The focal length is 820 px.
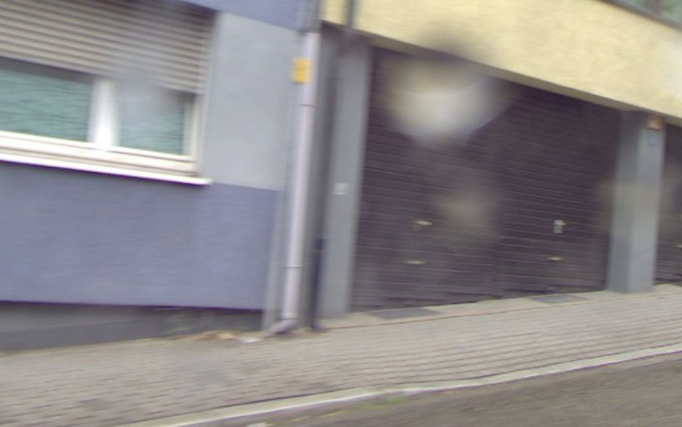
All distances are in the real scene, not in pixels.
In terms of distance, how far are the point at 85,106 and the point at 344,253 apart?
2.90m

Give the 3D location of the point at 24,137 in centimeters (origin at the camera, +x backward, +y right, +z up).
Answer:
(-628, -246, 57)

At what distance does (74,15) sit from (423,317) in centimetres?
434

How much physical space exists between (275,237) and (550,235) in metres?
4.53

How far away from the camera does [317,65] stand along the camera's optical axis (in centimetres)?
777

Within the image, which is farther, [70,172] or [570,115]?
[570,115]

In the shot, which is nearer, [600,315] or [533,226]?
[600,315]

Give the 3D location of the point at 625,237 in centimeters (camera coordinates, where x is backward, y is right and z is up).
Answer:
(-1095, 368, -29)

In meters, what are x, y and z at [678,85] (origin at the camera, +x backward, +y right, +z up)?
(-11.08, 4.45, 1.63)

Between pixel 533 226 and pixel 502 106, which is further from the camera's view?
pixel 533 226

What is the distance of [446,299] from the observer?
373 inches

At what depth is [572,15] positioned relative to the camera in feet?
32.0

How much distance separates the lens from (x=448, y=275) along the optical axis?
31.1 ft

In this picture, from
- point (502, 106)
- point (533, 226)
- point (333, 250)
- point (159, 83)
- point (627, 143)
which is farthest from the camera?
point (627, 143)

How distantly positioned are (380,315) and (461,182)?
2.00m

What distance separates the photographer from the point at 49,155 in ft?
21.0

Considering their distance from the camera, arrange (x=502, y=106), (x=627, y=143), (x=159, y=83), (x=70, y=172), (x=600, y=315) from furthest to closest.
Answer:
(x=627, y=143), (x=502, y=106), (x=600, y=315), (x=159, y=83), (x=70, y=172)

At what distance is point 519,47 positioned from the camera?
30.3 ft

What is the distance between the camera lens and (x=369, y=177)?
28.5 feet

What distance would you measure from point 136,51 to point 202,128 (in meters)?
0.84

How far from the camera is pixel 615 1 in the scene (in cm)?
1019

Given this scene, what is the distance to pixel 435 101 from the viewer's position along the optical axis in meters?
9.20

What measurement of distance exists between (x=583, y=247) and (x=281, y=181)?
5.16 metres
